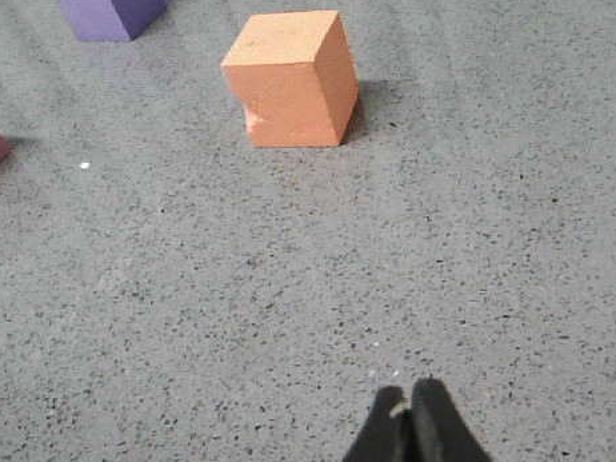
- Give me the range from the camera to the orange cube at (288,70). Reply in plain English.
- Measured from the camera, the orange cube at (288,70) is 384 millimetres away.
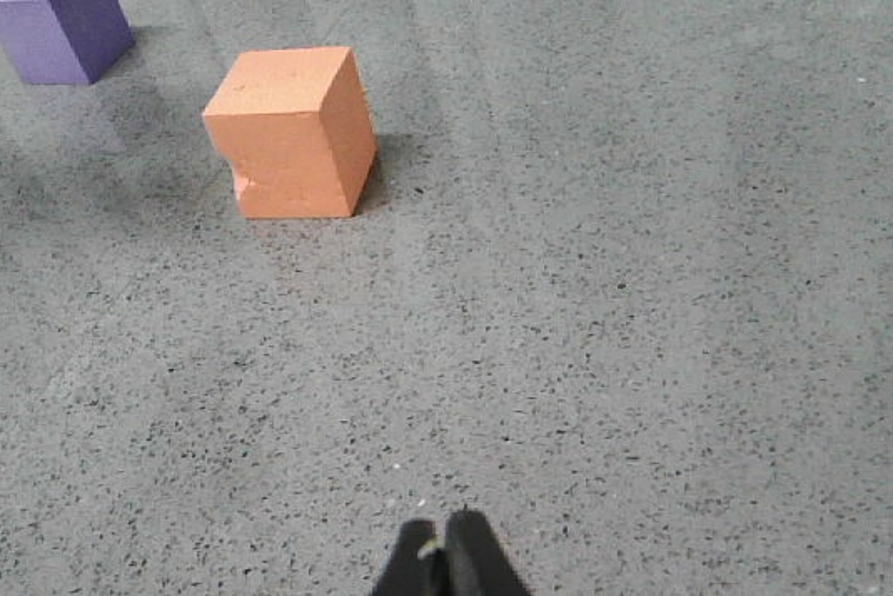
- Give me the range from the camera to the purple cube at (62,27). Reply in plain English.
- Measured from the camera, the purple cube at (62,27) is 542 millimetres away.
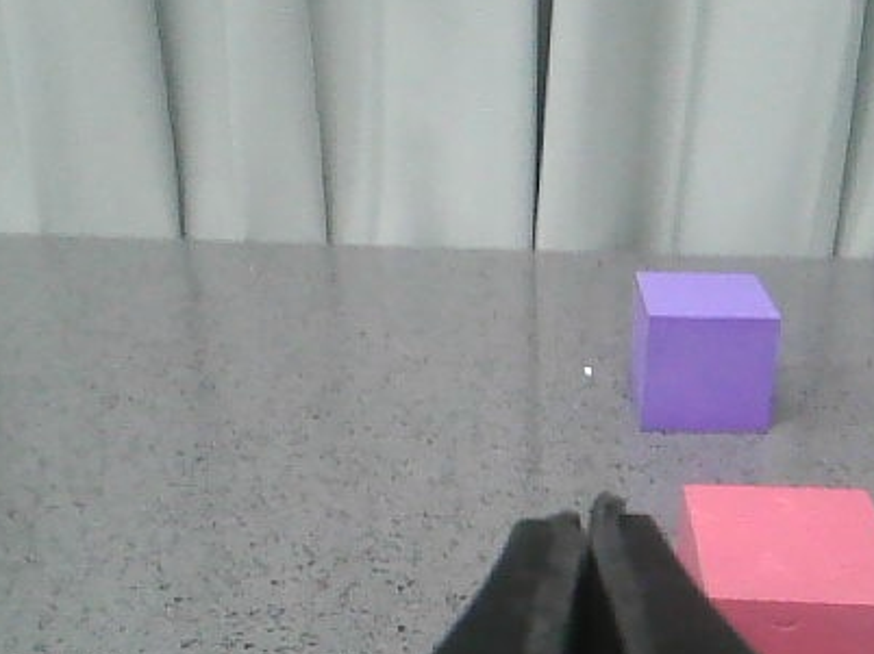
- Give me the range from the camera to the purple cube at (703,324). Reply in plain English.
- Measured from the camera, the purple cube at (703,324) is 480 millimetres away.
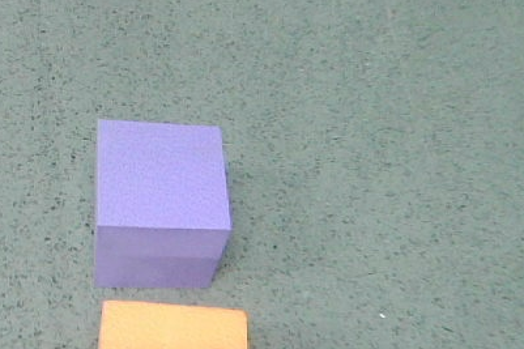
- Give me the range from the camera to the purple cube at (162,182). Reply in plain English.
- Measured from the camera, the purple cube at (162,182) is 298 millimetres away.
